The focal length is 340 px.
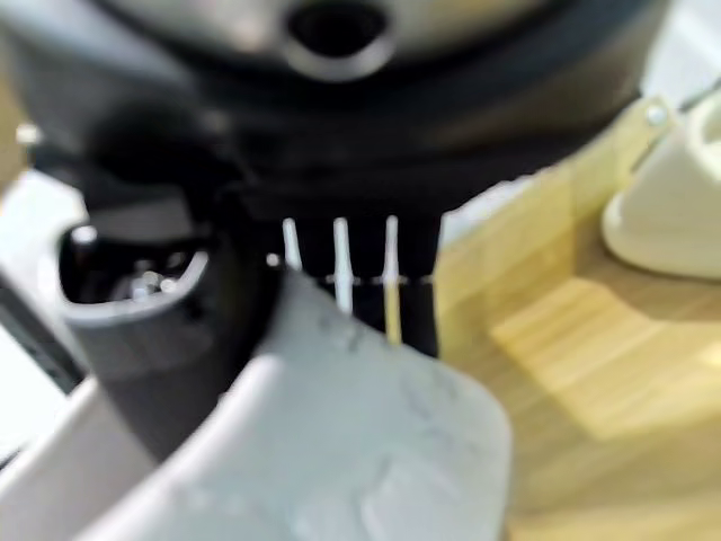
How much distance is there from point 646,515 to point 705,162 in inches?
5.55

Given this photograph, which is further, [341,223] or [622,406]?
[622,406]

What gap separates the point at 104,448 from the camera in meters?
0.084

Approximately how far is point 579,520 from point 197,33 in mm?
183

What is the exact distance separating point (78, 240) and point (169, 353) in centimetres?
2.9

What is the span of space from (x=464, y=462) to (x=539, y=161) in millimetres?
63

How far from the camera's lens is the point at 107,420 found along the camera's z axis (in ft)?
0.268

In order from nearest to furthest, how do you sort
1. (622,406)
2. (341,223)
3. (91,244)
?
(91,244) < (341,223) < (622,406)

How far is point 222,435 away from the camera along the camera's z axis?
0.187ft

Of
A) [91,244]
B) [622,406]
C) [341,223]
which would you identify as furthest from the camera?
[622,406]

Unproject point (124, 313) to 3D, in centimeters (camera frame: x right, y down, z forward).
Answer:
(-3.9, 0.5, 5.6)

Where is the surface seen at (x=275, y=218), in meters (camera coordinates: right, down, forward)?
(-0.019, -0.014, 0.074)

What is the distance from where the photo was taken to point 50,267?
6.5 cm

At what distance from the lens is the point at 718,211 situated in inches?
5.53

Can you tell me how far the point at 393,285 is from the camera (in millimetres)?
114

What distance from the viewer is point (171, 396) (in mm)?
66

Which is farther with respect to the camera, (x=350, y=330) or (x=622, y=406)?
(x=622, y=406)

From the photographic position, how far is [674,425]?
0.430ft

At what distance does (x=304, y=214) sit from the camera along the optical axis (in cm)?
7.4

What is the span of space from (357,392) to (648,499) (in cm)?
12.8

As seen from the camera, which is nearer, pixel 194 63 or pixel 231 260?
pixel 194 63

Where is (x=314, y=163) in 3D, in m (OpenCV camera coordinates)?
(-0.007, -0.019, 0.055)
